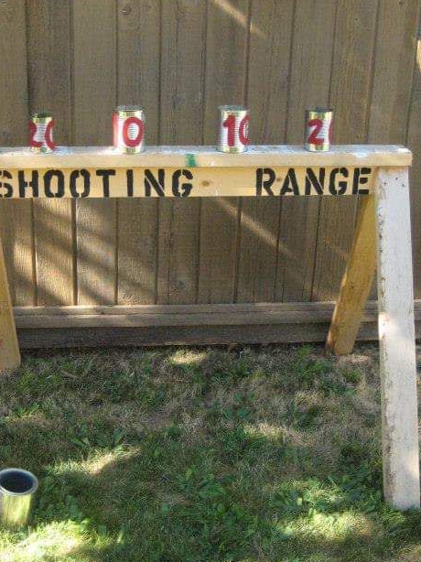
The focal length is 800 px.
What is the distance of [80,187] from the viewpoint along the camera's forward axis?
269 centimetres

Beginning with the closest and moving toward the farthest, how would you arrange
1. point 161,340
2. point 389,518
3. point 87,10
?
point 389,518
point 87,10
point 161,340

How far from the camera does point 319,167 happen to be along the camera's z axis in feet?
9.14

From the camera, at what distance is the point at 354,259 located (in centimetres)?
336

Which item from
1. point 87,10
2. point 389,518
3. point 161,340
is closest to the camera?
point 389,518

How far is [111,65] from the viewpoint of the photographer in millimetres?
3319

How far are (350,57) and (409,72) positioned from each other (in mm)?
288

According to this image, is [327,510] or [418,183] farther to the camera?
[418,183]

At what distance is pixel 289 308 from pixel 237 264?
34 centimetres

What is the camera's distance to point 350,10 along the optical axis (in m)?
3.39

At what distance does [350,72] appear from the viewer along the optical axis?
3.49 m

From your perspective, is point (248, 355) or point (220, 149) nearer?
point (220, 149)

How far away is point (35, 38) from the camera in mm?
3234

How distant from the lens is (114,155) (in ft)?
8.73

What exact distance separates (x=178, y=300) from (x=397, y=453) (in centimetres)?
138

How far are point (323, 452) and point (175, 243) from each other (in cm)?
117

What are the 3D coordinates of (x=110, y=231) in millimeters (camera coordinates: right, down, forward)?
(-457, -227, 3606)

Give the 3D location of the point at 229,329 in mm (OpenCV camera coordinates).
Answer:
(90, 237, 3893)

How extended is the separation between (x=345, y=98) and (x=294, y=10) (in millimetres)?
451

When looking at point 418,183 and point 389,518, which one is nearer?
point 389,518

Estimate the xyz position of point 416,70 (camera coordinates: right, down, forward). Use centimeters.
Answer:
(92, -94, 354)

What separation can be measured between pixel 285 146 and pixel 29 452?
1.48 metres

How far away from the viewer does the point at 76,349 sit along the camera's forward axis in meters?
3.84
